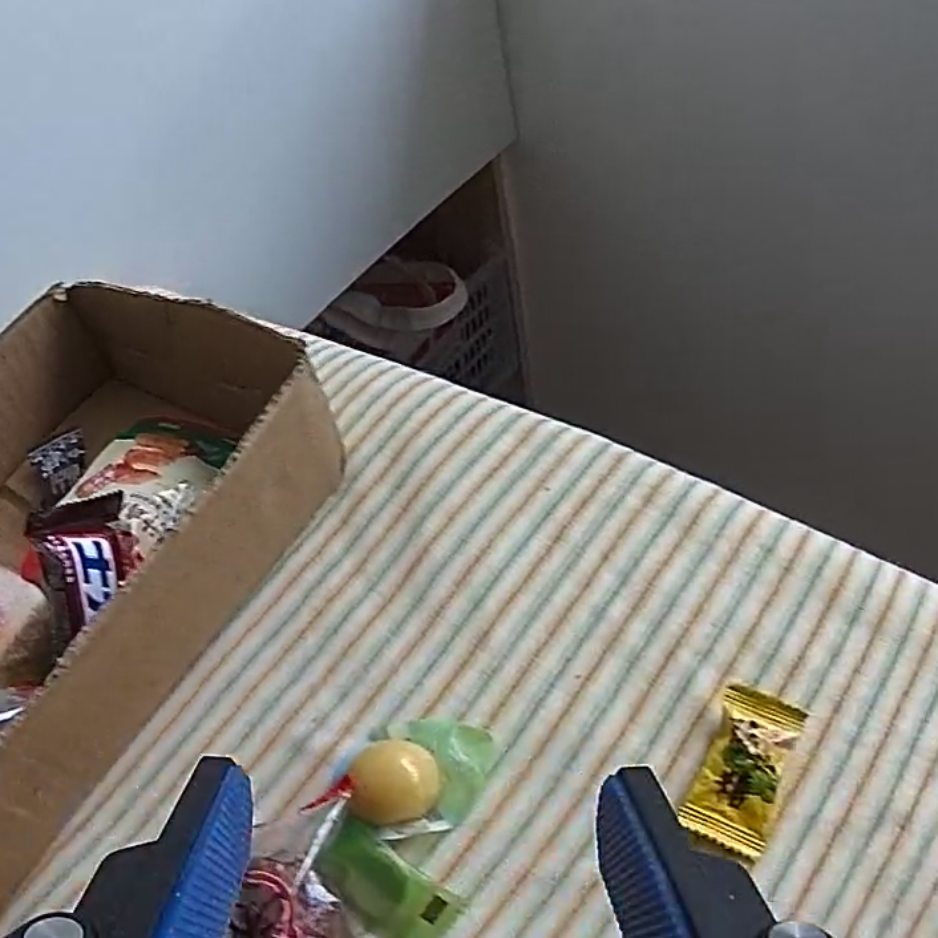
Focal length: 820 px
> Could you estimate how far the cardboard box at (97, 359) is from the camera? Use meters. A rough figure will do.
The depth is 0.37m.
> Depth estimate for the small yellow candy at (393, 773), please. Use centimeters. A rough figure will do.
Close to 24cm.
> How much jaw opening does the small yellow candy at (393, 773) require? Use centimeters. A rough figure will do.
My estimate is 3cm.
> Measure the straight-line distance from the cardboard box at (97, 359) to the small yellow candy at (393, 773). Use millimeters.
approx 261mm
